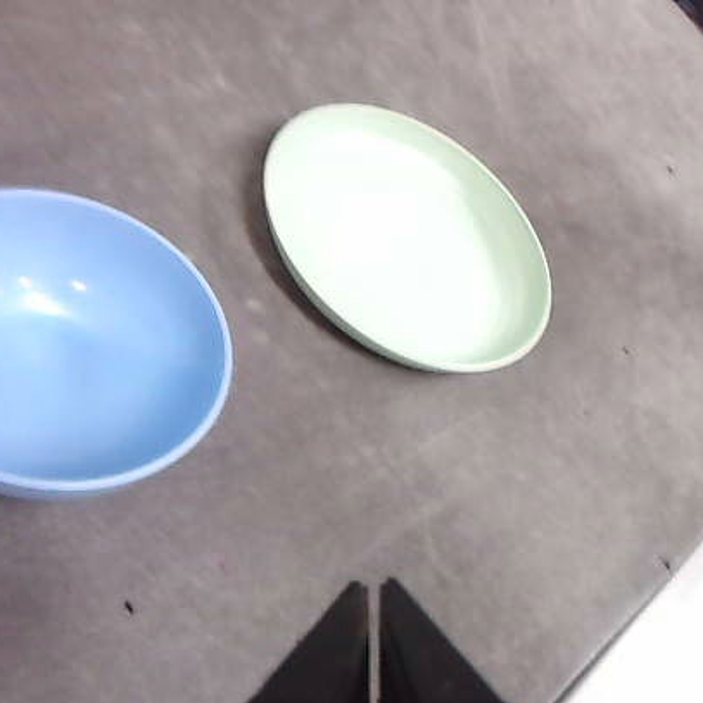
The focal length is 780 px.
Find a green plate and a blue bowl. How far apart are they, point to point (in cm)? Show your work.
Green plate: pixel (399, 234), depth ~ 50.7 cm
Blue bowl: pixel (42, 344), depth ~ 34.7 cm
Gap in the image plane ~ 18.4 cm
Depth gap = 50.7 - 34.7 = 16.0 cm
Straight-line distance = sqrt(gap in the image plane**2 + depth gap**2) = sqrt(18.4**2 + 16.0**2) = 24.4 cm
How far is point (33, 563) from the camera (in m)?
0.313
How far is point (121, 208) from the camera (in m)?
0.416
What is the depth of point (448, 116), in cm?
60.3
